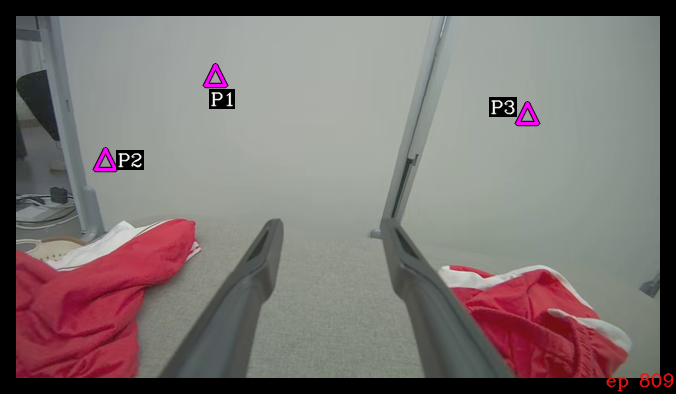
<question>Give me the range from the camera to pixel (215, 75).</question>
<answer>about 64.7 centimeters</answer>
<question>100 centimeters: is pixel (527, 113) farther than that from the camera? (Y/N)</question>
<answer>N</answer>
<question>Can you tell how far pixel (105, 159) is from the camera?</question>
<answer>about 73.0 centimeters</answer>
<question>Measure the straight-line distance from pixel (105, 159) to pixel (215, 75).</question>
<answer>about 45.0 centimeters</answer>
